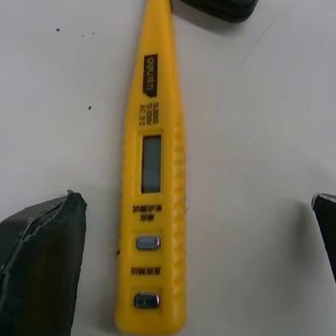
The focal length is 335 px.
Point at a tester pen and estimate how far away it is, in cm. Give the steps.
Location: (152, 168)
Endpoints: (124, 162), (184, 162)
Apparent span = 184 - 124 = 60 px
Physical span ≈ 1.8 cm
Depth = focal length × physical span / apparent span = 335 × 1.8 / 60 = 10.1 cm
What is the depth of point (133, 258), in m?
0.090
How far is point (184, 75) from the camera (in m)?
0.113
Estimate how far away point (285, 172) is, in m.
0.109
